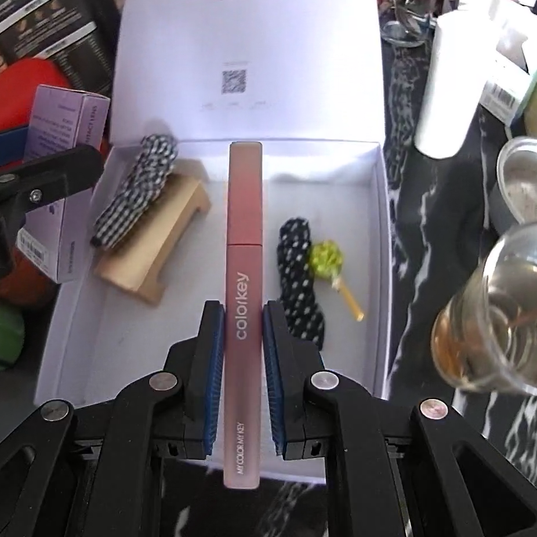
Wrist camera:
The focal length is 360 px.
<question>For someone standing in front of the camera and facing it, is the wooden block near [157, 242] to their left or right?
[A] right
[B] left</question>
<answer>A</answer>
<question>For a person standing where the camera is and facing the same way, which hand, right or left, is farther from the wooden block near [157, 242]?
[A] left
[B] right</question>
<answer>B</answer>
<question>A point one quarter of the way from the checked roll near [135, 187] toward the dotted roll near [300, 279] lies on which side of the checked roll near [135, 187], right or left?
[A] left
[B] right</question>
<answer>B</answer>
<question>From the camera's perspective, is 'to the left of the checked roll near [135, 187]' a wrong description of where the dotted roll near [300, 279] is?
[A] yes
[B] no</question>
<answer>A</answer>
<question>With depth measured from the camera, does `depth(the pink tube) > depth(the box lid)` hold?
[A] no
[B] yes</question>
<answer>A</answer>
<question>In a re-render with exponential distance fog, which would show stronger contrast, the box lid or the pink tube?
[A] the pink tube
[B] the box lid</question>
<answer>A</answer>
